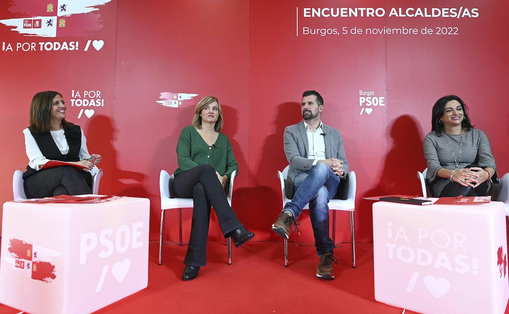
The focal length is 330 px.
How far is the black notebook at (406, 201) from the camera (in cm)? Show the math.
Edge pixels: (379, 198), (433, 202)
Physical size ≈ 26.8 cm
Apparent size = √((433 − 379)² + (202 − 198)²) = 54 px
Depth = focal length × physical size / apparent size = 330 × 26.8 / 54 = 163.8 cm
